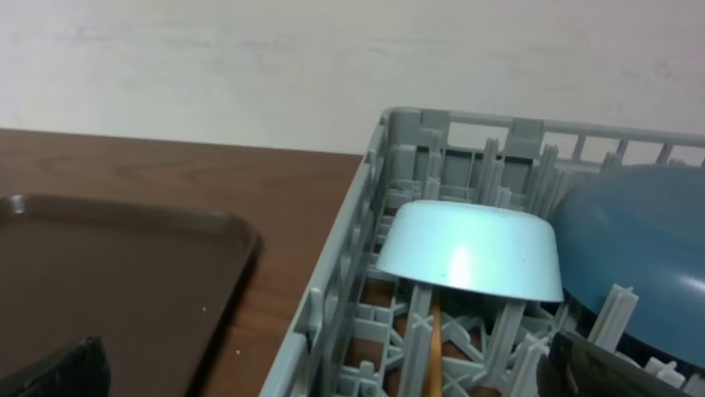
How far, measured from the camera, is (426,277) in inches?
10.23

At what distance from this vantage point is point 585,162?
1.498ft

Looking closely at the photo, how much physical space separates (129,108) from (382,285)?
0.462 m

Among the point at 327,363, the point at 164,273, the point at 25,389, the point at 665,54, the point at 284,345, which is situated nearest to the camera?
the point at 25,389

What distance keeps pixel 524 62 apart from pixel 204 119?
0.415 meters

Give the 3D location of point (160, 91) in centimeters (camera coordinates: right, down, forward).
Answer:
(-26.2, -14.7, 58.9)

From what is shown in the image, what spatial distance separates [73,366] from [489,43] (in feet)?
1.791

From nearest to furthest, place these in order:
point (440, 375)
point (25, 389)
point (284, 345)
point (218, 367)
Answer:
point (25, 389) < point (284, 345) < point (440, 375) < point (218, 367)

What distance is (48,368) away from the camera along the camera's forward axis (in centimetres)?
7.0

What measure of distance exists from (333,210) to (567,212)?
22.7 centimetres

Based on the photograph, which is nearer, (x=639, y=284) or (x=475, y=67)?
(x=639, y=284)

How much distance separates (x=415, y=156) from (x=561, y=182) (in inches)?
5.52

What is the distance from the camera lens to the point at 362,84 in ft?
1.858

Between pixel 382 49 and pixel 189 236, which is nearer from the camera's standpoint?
pixel 189 236

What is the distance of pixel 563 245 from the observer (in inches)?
12.52

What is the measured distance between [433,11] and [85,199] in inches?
17.14

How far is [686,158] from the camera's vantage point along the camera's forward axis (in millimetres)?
483

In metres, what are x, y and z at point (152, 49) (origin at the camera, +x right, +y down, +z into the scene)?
(-0.262, -0.195, 0.565)

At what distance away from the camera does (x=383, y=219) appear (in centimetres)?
42.8

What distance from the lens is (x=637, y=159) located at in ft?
1.646

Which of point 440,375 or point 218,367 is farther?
point 218,367

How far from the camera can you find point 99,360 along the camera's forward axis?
8.6 centimetres

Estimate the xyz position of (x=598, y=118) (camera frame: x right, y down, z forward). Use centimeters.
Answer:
(29.7, -9.7, 56.3)
